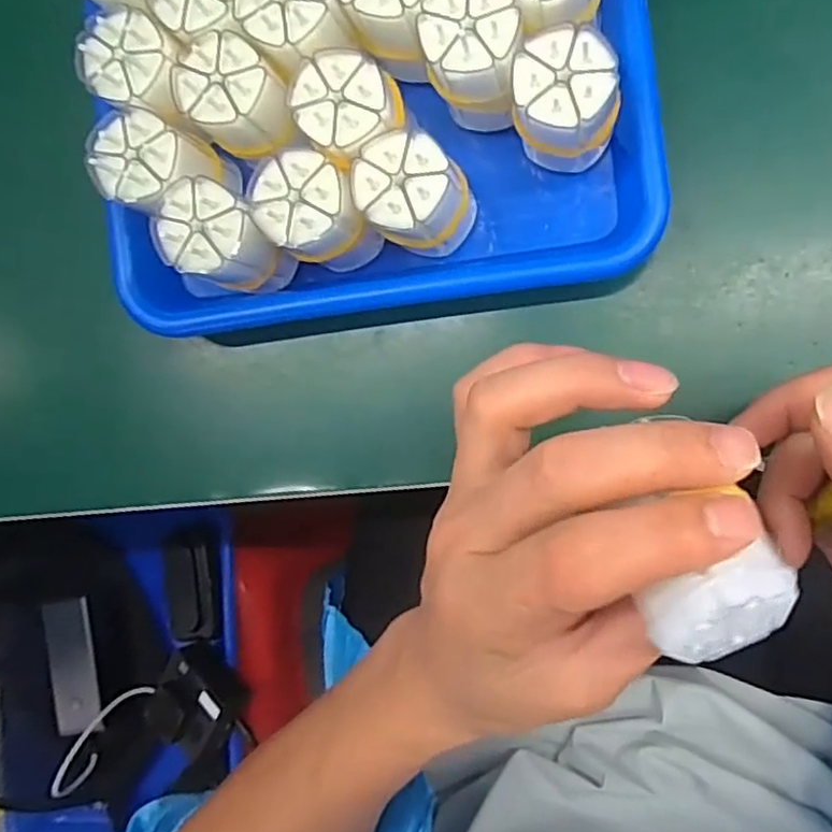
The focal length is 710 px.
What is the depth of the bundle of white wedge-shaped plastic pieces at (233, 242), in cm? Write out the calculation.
Edge pixels: (177, 181), (270, 292)
True size ≈ 6.2 cm
Apparent size = √((270 − 177)² + (292 − 181)²) = 145 px
Depth = focal length × true size ÷ apparent size = 710 × 6.2 ÷ 145 = 30.4 cm
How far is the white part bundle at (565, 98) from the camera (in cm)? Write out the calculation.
Edge pixels: (565, 25), (565, 173)
True size ≈ 6.0 cm
Apparent size = 173 − 25 = 148 px
Depth = focal length × true size ÷ apparent size = 710 × 6.0 ÷ 148 = 28.8 cm
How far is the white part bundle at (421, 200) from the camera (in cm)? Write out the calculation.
Edge pixels: (367, 143), (459, 247)
True size ≈ 5.8 cm
Apparent size = √((459 − 367)² + (247 − 143)²) = 139 px
Depth = focal length × true size ÷ apparent size = 710 × 5.8 ÷ 139 = 29.6 cm
